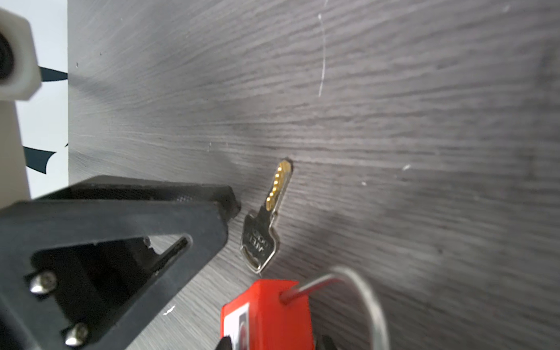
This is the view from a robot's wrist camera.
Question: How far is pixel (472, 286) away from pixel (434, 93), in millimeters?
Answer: approx. 51 mm

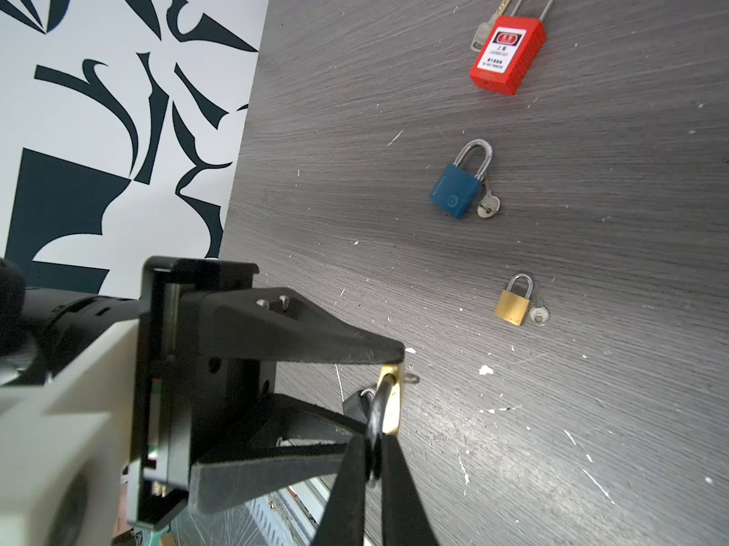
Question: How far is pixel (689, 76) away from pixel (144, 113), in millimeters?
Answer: approx. 748 mm

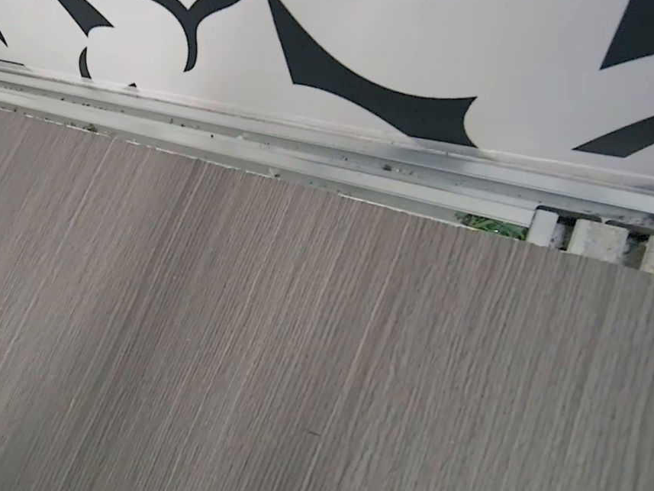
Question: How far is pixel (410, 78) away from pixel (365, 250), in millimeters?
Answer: approx. 101 mm

